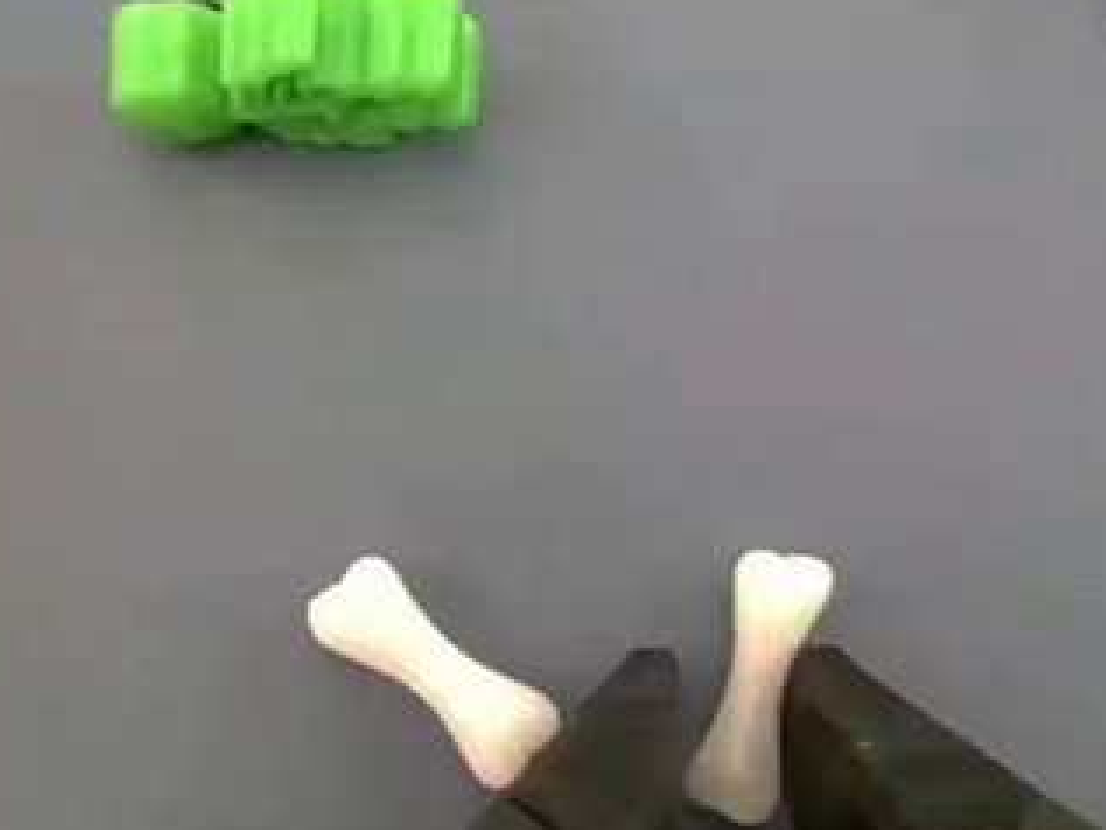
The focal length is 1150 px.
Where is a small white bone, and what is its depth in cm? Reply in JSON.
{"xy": [754, 646], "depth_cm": 9.6}
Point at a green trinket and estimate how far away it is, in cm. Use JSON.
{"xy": [295, 57], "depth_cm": 9.1}
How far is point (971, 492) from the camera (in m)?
0.100
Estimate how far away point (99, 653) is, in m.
0.093
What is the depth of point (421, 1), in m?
0.094
